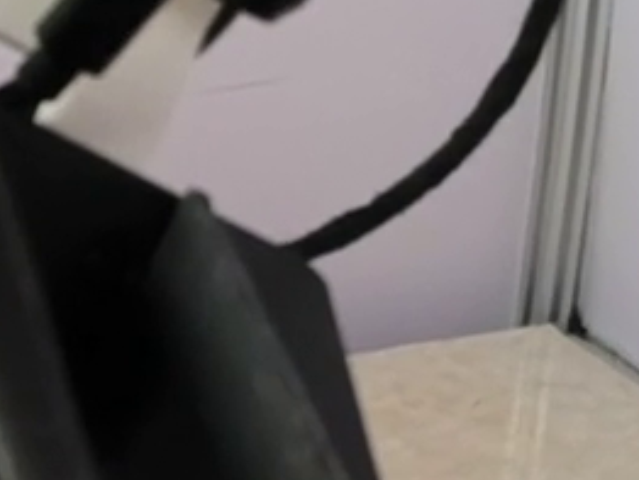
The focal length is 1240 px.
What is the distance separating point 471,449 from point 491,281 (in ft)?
0.804

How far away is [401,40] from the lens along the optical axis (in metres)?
0.836

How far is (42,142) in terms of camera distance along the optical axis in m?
0.134

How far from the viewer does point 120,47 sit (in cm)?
15.0

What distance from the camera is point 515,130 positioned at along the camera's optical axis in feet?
2.972

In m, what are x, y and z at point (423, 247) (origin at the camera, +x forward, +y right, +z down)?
(0.904, 0.075, 0.005)

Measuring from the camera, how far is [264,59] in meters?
0.793

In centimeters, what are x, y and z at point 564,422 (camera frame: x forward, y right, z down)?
(76.0, 15.1, 11.1)

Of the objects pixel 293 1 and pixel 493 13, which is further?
pixel 493 13

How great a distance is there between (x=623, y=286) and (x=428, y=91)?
0.202 meters

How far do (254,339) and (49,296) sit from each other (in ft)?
0.088

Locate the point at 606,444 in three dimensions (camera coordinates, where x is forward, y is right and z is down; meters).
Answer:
(0.735, 0.172, 0.121)

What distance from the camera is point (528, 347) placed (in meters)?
0.863

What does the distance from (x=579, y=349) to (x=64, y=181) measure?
76.1 cm

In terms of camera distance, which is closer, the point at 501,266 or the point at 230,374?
the point at 230,374

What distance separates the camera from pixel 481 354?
2.769ft

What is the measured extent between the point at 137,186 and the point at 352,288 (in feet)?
2.444

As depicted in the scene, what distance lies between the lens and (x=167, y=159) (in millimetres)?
784

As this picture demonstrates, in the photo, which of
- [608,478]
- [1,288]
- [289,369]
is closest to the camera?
[1,288]

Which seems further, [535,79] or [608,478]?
[535,79]

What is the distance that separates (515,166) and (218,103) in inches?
9.77

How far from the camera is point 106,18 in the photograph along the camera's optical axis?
14.6 centimetres

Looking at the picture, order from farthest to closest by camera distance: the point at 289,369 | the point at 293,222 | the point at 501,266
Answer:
1. the point at 501,266
2. the point at 293,222
3. the point at 289,369
